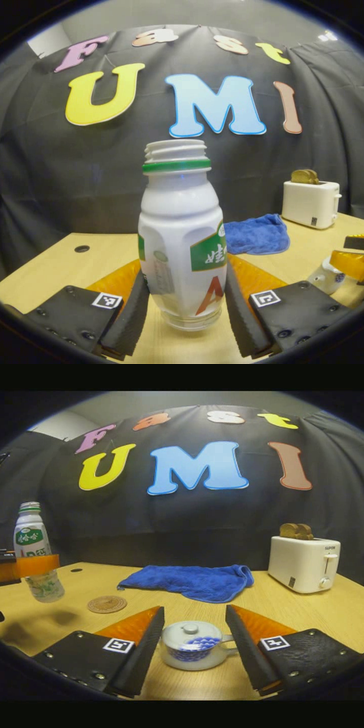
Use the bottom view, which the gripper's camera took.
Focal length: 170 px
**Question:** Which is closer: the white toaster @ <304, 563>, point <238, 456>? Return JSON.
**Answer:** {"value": "white toaster @ <304, 563>"}

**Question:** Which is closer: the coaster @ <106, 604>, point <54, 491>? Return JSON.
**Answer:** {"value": "coaster @ <106, 604>"}

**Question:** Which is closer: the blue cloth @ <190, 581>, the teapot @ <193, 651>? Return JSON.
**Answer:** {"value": "teapot"}

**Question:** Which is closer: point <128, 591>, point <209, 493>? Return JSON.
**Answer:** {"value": "point <128, 591>"}

